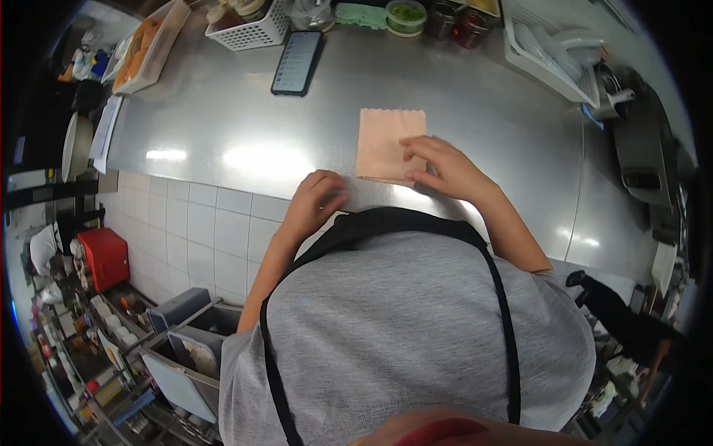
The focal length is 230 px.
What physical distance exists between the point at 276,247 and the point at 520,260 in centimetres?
36.2

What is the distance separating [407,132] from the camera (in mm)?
395

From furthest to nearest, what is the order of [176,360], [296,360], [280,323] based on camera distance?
[176,360] > [280,323] > [296,360]

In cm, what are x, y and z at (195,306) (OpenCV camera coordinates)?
(-103.6, 51.9, 113.4)

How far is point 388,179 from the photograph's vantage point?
16.17 inches

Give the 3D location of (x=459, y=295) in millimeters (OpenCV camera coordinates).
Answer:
(80, 54, 159)

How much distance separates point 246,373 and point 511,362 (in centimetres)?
21.7

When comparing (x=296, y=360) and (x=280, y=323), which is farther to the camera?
(x=280, y=323)

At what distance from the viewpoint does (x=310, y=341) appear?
16.3cm

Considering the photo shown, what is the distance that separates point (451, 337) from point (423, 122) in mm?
378

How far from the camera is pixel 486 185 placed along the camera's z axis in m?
0.267

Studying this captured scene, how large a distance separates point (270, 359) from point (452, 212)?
0.383 metres

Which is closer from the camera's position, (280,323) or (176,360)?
(280,323)

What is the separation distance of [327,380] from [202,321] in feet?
4.929

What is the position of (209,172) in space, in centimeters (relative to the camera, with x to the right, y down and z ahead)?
(-96.2, -35.0, 124.8)

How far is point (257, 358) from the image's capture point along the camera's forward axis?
160mm

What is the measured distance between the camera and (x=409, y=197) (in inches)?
17.14

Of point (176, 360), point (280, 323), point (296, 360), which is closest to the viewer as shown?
point (296, 360)

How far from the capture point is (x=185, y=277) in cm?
150.5

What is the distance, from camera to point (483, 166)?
1.910 feet

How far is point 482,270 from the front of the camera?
0.554 feet

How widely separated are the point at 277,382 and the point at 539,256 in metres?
0.362
